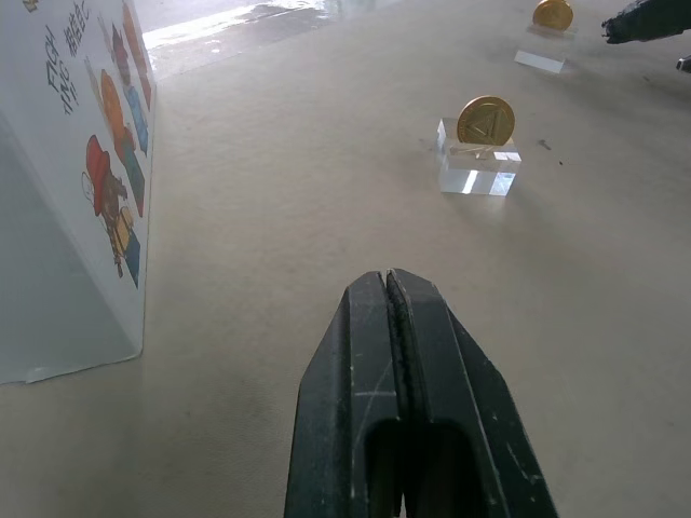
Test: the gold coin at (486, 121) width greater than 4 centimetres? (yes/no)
No
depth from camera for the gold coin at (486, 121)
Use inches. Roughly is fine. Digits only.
8
